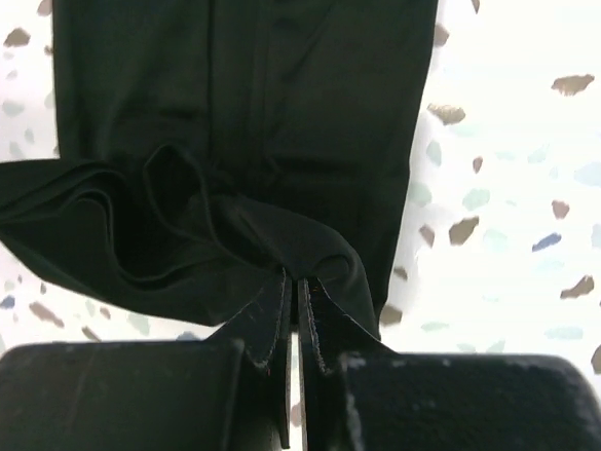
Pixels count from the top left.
The spot at pixel (398, 288) sits 24.9cm from the camera.
As the crow flies, the spot at pixel (398, 288) to the spot at pixel (172, 231) is 13.8cm.
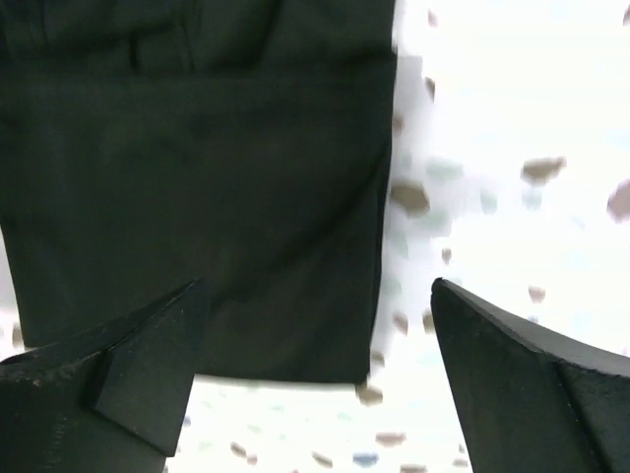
The spot at pixel (353, 211) sits 19.3cm from the camera.
As the crow flies, the spot at pixel (31, 442) to the spot at pixel (353, 211) is 15.3cm.
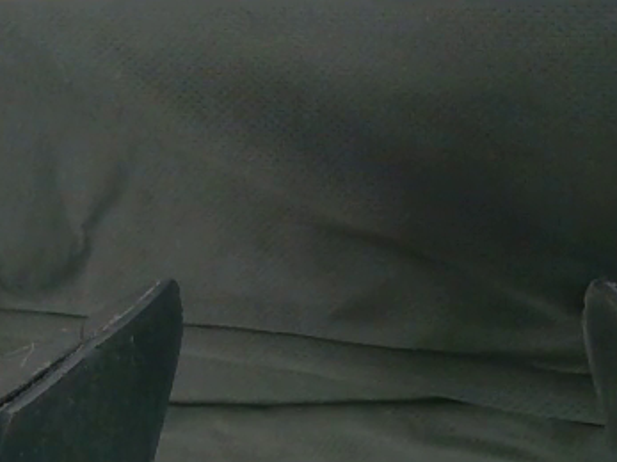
The spot at pixel (477, 224) sits 15.6cm from the camera.
As the crow flies, the spot at pixel (477, 224) to the spot at pixel (253, 283) is 6.3cm.
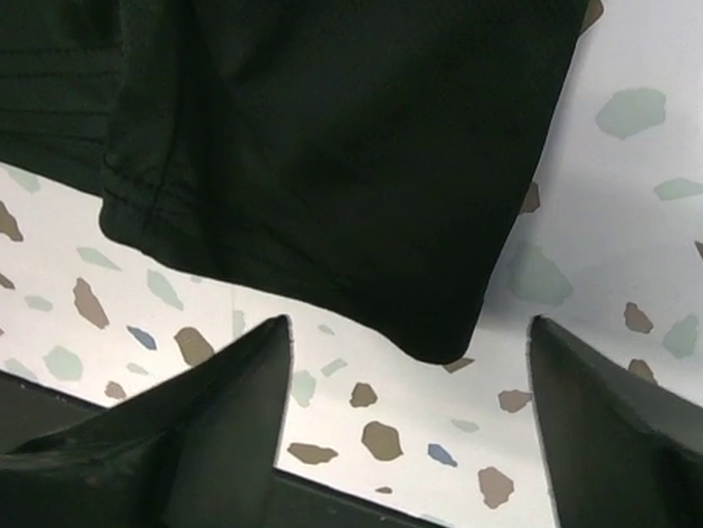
The spot at pixel (30, 84) sits 17.2cm from the camera.
As the crow flies, the spot at pixel (31, 100) to the spot at pixel (244, 385) is 11.4cm.
